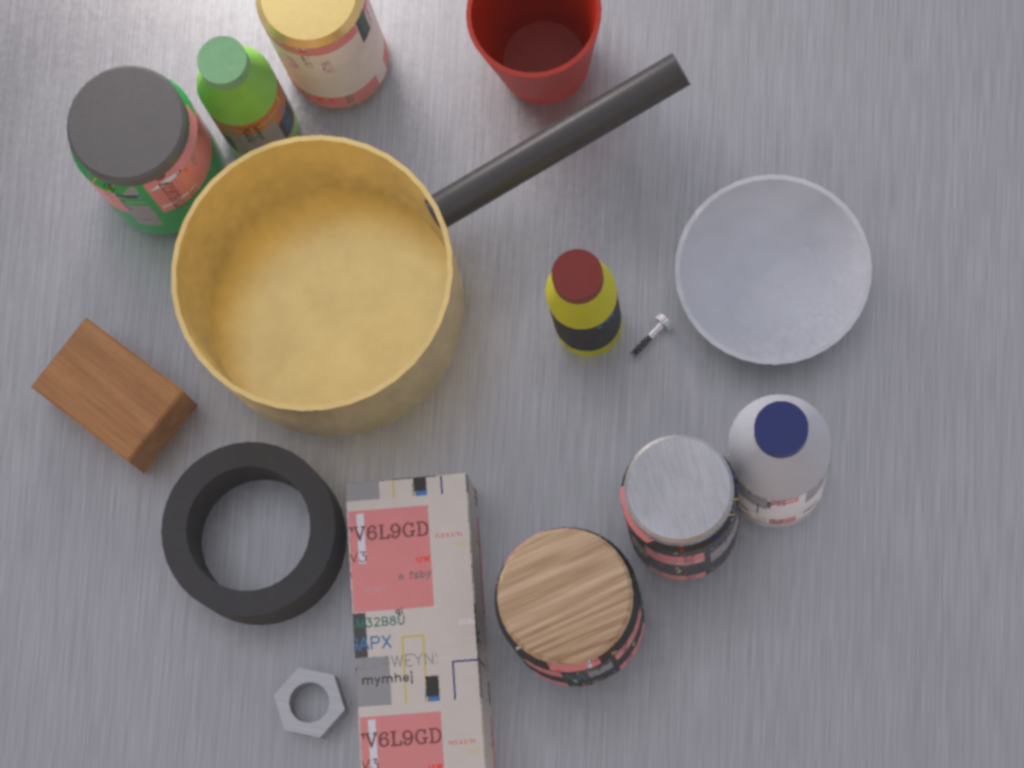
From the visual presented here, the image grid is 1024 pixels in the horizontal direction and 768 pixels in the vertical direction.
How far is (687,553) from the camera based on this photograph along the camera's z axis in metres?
1.45

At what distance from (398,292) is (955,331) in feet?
1.14

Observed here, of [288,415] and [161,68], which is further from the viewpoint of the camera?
[161,68]

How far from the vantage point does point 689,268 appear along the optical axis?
158.1 centimetres

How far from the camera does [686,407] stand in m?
1.59

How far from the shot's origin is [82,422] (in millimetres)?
1570

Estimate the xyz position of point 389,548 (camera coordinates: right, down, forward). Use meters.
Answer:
(-0.073, 0.098, 1.518)

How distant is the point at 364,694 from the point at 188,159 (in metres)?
0.34

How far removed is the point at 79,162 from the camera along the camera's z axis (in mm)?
1550

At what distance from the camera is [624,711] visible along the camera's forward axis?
155.0cm

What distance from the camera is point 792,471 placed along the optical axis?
143.4 centimetres

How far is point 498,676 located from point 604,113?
0.35 m

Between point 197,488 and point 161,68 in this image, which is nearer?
point 197,488

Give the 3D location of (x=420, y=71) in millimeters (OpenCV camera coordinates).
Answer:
(-59, -201, 1647)

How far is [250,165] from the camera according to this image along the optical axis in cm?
155.6

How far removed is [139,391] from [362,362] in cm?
14.1
